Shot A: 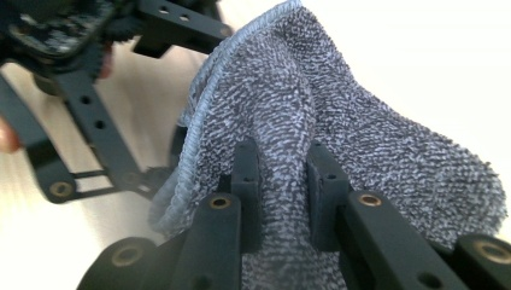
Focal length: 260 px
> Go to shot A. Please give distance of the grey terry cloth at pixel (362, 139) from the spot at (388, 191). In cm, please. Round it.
3 centimetres.
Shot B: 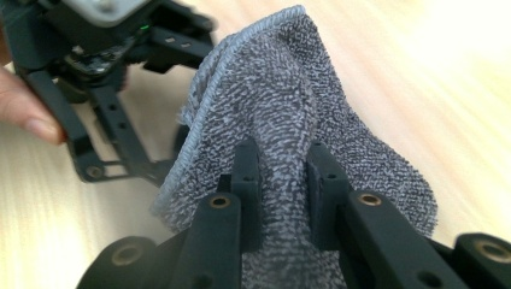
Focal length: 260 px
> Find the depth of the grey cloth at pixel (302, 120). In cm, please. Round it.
10 centimetres.
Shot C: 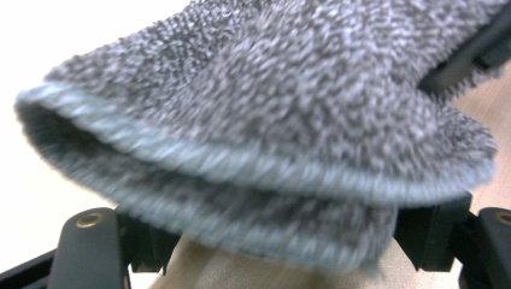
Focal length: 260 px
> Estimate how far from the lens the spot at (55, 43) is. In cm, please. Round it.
14 centimetres.
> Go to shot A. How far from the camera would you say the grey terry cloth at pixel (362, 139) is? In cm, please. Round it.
13 centimetres.
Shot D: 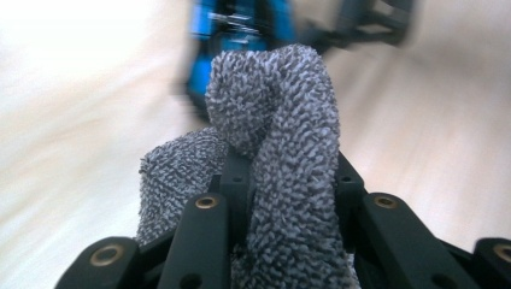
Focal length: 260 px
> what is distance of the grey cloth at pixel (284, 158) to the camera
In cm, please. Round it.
7 centimetres.
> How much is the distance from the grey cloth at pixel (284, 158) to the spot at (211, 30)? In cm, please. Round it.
11 centimetres.
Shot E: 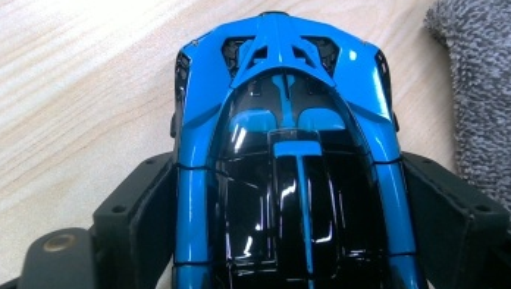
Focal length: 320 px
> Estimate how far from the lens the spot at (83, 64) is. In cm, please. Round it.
13 centimetres.
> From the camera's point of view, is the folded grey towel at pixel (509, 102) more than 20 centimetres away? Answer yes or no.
No.
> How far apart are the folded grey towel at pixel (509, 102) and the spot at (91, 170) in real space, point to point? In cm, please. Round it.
14 centimetres.
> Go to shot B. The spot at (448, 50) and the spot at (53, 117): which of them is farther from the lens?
The spot at (448, 50).
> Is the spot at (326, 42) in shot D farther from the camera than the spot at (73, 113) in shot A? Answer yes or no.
Yes.
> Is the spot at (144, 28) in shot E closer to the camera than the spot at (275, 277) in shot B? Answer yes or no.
No.
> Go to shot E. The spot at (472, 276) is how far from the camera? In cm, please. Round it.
6 centimetres.
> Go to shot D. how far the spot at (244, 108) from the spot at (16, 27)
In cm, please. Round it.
19 centimetres.
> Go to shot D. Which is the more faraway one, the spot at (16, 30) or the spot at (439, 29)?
The spot at (439, 29).
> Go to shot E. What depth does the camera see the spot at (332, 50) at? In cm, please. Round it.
9 centimetres.
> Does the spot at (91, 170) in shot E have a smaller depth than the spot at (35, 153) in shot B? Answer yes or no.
Yes.
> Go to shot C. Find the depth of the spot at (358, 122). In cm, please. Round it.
6 centimetres.
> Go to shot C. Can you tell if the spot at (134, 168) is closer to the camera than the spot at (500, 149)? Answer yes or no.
Yes.
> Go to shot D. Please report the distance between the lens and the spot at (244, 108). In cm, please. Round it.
8 centimetres.
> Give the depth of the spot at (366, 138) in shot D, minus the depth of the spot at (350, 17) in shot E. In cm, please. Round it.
4 centimetres.
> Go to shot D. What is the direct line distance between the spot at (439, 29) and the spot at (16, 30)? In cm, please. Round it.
33 centimetres.
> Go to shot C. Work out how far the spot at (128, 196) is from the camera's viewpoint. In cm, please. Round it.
7 centimetres.
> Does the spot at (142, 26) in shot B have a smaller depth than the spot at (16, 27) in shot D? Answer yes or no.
Yes.
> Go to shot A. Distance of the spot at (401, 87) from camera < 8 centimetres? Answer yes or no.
No.
